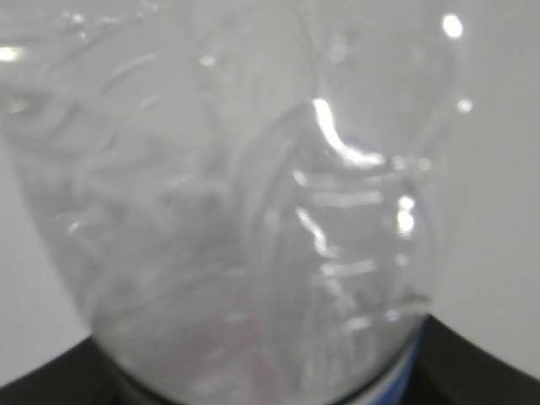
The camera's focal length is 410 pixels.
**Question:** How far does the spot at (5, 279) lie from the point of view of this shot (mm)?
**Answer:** ~232 millimetres

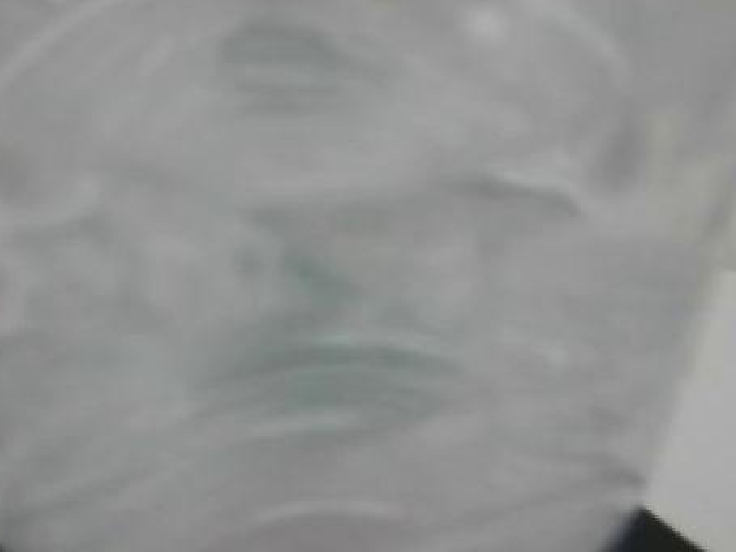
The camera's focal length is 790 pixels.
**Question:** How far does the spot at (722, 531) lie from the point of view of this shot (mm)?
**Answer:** ~281 millimetres

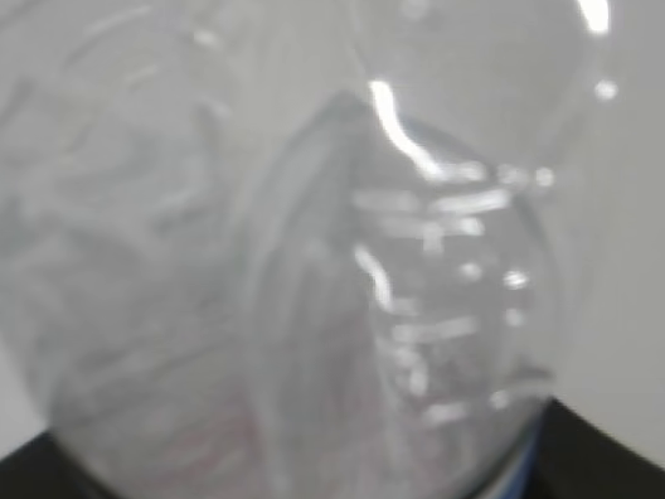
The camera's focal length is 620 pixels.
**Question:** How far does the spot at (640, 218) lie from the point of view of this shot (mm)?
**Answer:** ~262 millimetres

